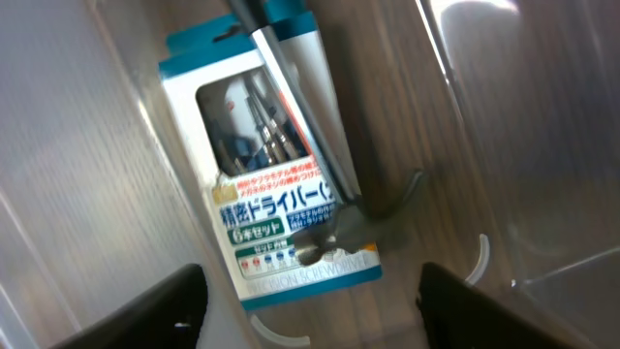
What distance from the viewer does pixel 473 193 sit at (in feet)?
0.57

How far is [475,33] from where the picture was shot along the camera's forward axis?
0.522 ft

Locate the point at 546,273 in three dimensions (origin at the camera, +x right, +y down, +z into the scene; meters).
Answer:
(0.137, 0.057, 0.178)

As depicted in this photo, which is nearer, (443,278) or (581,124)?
(443,278)

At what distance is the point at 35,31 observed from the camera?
0.573 feet

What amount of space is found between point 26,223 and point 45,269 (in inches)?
1.26

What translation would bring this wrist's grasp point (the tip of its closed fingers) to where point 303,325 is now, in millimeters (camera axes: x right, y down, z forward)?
(-2, 59, 99)

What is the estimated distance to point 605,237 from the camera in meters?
0.17

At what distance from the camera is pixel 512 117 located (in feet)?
0.54

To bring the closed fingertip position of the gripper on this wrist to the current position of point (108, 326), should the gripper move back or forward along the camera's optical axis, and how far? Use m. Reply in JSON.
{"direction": "back", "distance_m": 0.037}

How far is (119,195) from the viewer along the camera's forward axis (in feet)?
0.62

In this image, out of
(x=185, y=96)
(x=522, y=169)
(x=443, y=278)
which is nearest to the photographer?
(x=443, y=278)

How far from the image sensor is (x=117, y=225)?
191mm

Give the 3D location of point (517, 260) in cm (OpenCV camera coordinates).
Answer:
(12.0, 5.0, 17.8)

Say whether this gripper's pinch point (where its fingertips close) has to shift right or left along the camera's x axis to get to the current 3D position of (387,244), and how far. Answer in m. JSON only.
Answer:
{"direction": "right", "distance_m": 0.046}

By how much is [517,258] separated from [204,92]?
0.626ft

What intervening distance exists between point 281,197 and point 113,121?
11.1cm

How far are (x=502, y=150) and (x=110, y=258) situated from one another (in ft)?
0.78

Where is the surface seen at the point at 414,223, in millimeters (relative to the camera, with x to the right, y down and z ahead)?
(61, 28, 178)

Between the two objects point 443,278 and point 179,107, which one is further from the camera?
point 179,107

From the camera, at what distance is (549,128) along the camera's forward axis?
0.539 ft

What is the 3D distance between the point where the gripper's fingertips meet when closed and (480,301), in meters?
0.05

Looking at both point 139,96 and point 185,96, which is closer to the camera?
point 185,96

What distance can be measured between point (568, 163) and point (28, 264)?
1.072 ft

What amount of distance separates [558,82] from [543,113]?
0.65 inches

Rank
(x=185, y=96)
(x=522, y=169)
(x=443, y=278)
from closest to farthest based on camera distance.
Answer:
1. (x=443, y=278)
2. (x=185, y=96)
3. (x=522, y=169)

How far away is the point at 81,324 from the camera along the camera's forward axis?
0.20 metres
